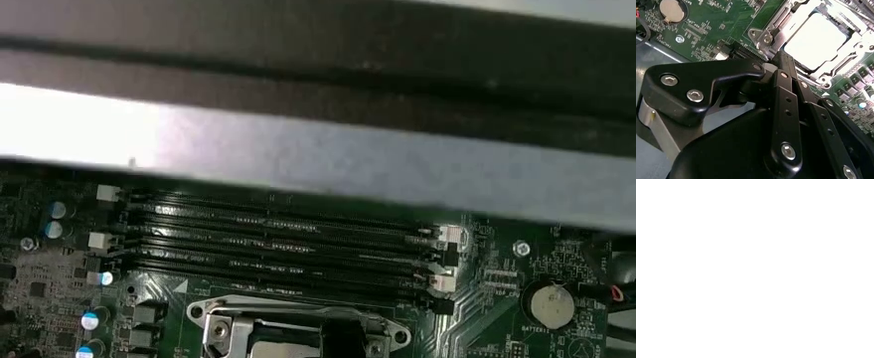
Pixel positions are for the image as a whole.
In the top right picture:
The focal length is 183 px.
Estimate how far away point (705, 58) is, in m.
0.182
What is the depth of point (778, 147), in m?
0.063
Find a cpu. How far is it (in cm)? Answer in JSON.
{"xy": [818, 41], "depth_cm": 15.7}
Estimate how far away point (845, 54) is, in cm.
16.5
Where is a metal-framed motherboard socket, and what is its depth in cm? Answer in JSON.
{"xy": [824, 11], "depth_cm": 14.6}
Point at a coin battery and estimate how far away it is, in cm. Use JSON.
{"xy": [672, 9], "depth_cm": 15.0}
